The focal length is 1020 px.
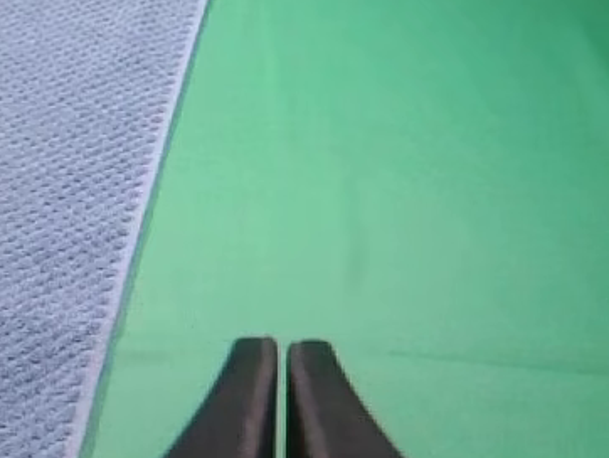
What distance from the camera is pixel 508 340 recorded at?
0.468 m

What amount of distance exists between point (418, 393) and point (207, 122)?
19.7 centimetres

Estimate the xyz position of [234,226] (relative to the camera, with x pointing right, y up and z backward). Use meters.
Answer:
(-0.035, 0.001, -0.506)

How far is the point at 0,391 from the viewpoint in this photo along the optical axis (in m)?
0.422

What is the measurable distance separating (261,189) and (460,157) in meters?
0.106

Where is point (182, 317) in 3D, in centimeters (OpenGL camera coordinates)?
(-5.6, -4.1, -46.7)

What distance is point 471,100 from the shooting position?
568mm

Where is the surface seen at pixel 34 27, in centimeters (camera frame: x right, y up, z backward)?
(-16.1, 12.0, -60.4)

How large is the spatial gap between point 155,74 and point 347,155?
0.120 meters

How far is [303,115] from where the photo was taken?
1.829ft

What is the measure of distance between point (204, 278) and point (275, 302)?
3.6cm

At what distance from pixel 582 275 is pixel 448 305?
0.068m

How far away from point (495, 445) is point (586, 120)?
20.6cm

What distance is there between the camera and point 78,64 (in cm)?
57.5

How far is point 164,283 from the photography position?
0.480m

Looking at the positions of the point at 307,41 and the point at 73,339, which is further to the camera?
the point at 307,41

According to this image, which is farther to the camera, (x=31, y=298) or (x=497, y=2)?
(x=497, y=2)

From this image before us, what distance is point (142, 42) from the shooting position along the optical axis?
58.7 centimetres

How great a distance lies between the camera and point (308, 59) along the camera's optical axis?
0.589 metres

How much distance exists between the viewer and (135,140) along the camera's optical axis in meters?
0.532

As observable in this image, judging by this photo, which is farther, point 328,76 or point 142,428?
point 328,76
